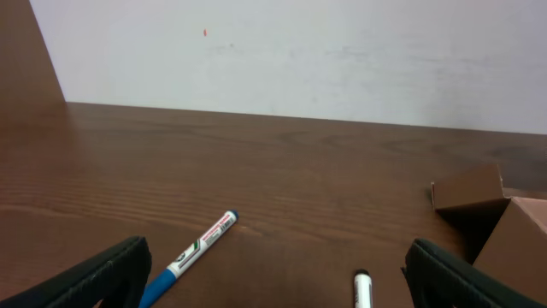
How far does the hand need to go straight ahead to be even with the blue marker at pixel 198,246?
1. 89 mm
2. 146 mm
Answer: 2.
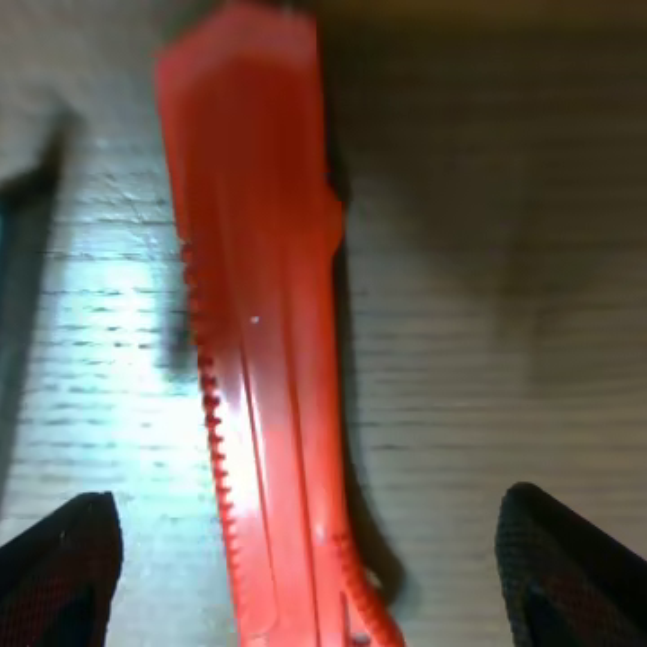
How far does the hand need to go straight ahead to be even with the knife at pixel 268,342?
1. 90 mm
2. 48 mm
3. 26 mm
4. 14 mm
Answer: 4.
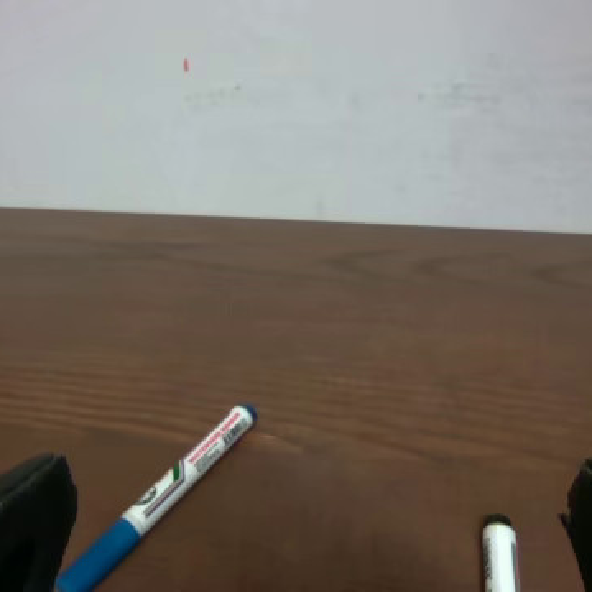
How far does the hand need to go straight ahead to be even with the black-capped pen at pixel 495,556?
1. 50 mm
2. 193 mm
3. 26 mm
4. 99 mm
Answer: 4.
